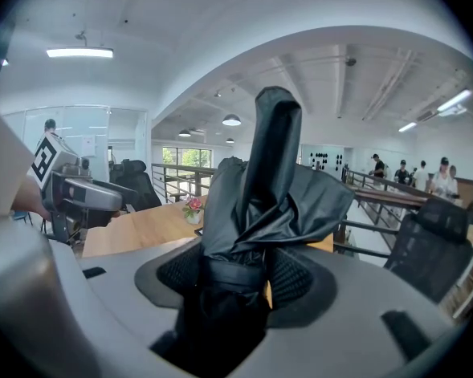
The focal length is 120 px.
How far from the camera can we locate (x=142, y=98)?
2.02 meters

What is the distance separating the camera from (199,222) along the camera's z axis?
2.075 ft

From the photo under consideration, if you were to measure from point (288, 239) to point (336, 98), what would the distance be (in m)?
5.26

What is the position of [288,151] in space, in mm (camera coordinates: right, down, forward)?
(33, -23, 71)

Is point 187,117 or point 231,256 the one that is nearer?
point 231,256

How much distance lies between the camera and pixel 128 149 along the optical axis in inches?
97.22

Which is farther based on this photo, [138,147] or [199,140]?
[199,140]

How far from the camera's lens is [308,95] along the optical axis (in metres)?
3.20

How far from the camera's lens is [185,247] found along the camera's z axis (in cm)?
8.5

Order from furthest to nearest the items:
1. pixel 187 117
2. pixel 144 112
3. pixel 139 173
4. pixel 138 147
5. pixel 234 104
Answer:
1. pixel 187 117
2. pixel 234 104
3. pixel 138 147
4. pixel 144 112
5. pixel 139 173

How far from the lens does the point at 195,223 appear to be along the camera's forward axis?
0.61 meters

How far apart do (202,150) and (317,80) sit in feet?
18.30

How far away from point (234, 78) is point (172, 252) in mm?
3890

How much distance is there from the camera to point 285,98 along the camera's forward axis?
0.06 meters

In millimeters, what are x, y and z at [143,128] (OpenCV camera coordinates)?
(-2369, -1514, 2400)

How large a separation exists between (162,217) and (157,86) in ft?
11.61

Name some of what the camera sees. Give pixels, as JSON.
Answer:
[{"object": "umbrella", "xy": [269, 178]}]

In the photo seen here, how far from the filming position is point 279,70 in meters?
2.22
